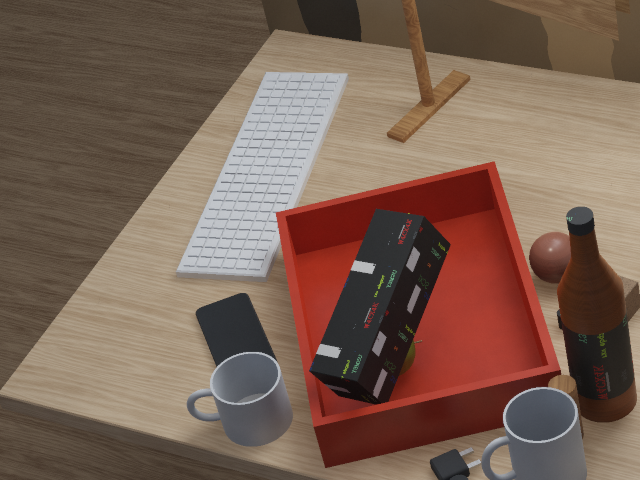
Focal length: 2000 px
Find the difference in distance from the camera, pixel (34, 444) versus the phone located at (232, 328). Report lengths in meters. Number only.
1.05
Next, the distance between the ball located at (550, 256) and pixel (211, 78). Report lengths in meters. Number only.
1.97
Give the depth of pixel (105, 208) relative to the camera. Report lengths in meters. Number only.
4.12
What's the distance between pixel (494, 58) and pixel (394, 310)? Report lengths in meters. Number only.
0.67
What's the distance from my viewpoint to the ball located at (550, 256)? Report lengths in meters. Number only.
2.53
